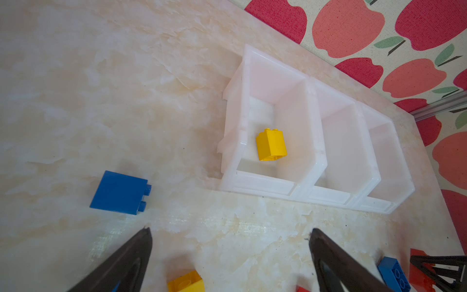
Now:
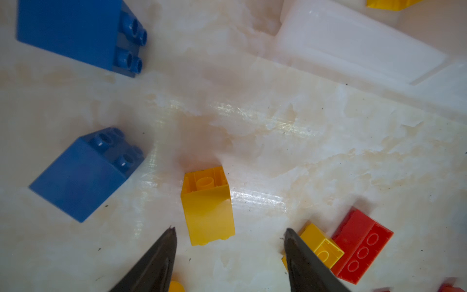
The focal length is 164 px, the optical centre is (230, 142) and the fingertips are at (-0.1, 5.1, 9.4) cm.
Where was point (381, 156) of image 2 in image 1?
[299, 238]
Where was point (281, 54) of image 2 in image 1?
[224, 187]
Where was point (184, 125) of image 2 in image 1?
[168, 241]
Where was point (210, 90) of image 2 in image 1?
[186, 214]
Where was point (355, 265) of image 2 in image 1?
out of view
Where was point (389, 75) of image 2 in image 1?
[276, 192]
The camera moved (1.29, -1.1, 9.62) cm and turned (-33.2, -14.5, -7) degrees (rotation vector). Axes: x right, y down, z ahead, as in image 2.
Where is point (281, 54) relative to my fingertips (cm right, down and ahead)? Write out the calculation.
In image 1: (224, 187)
Lens distortion: small, but non-square pixels can throw off triangulation
Depth ≈ 12.6 cm
Right of the camera ≈ 3.9 cm
Down from the camera ≈ -6.4 cm
Offset = (right, down, depth) - fingertips = (3.9, -6.4, 12.6) - (-0.1, 5.1, 9.4) = (4.0, -11.5, 3.2) cm
Between the fingers? no
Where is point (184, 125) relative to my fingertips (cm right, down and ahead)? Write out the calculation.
In image 1: (168, 241)
Lens distortion: small
Corrected for the turn = (168, 241) rotated by (33.2, 14.5, 7) degrees = (214, 129)
Disparity in x = 214 - 184 = 30 px
Pixels from centre = 214 - 230 = -16 px
Depth = (focal length * move right - pixels from centre * move ahead) / disparity = (164 * 1.29 - (-16) * 9.62) / 30 = (211.56 - (-153.92)) / 30 = 365.48 / 30 = 12.2 cm
Right of the camera = (x - centre x) * depth / focal length = (184 - 230) * 12.2 / 164 = -3.4 cm
Down from the camera = (y - centre y) * depth / focal length = (125 - 142) * 12.2 / 164 = -1.3 cm
Offset = (right, down, depth) - fingertips = (-3.4, -1.3, 12.2) - (-0.1, 5.1, 9.4) = (-3.3, -6.4, 2.8) cm
Between the fingers? no
